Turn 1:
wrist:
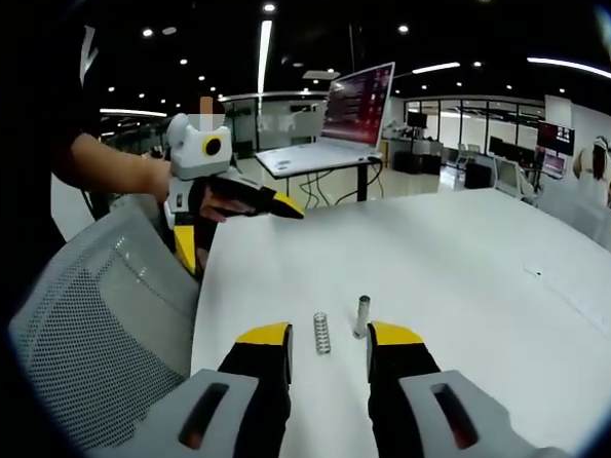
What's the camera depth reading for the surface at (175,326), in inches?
8.9
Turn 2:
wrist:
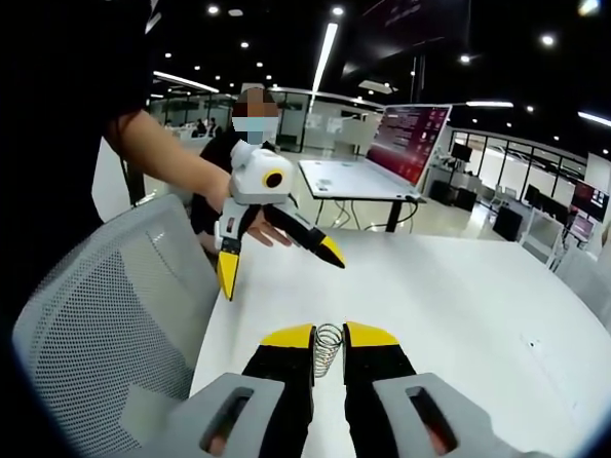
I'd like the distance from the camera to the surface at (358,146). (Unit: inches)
208.9
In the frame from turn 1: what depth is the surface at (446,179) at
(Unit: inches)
166.0
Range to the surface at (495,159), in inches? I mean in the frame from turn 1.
67.3
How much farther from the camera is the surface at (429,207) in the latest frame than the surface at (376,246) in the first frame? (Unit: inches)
136.7
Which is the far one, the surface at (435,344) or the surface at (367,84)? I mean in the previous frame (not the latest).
surface at (367,84)
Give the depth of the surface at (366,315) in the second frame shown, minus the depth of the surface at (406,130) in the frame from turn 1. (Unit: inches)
-168.9
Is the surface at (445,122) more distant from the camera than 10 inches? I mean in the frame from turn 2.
yes
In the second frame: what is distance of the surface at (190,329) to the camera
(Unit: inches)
9.9
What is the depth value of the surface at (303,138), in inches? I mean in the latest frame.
214.6
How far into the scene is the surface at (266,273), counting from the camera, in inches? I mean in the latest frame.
15.6
